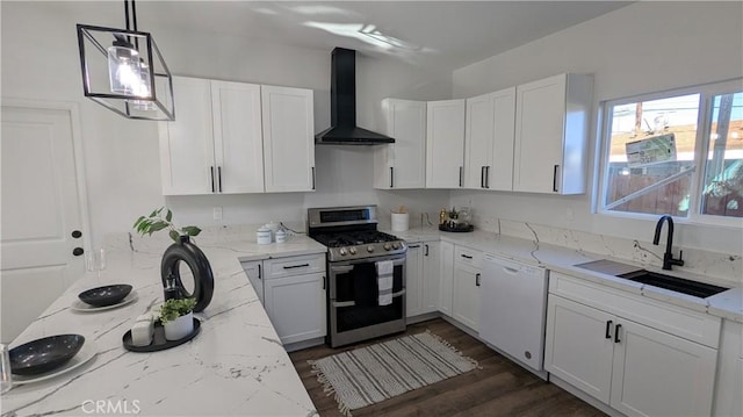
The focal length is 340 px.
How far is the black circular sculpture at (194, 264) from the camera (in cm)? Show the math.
Endpoints: (193, 243), (194, 312)
Real size ≈ 30.8 cm
Size in the image = √((194 − 193)² + (312 − 243)²) = 69 px
Depth = focal length × real size / size in the image = 340 × 30.8 / 69 = 151.8 cm
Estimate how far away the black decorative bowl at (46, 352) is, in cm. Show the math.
Endpoints: (9, 362), (85, 341)
Real size ≈ 26.8 cm
Size in the image = √((85 − 9)² + (362 − 341)²) = 79 px
Depth = focal length × real size / size in the image = 340 × 26.8 / 79 = 115.3 cm
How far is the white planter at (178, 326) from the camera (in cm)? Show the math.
Endpoints: (164, 333), (193, 323)
Real size ≈ 12.0 cm
Size in the image = √((193 − 164)² + (333 − 323)²) = 31 px
Depth = focal length × real size / size in the image = 340 × 12.0 / 31 = 131.6 cm
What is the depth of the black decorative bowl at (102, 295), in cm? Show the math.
Endpoints: (78, 298), (132, 289)
Real size ≈ 26.7 cm
Size in the image = √((132 − 78)² + (298 − 289)²) = 55 px
Depth = focal length × real size / size in the image = 340 × 26.7 / 55 = 165.1 cm
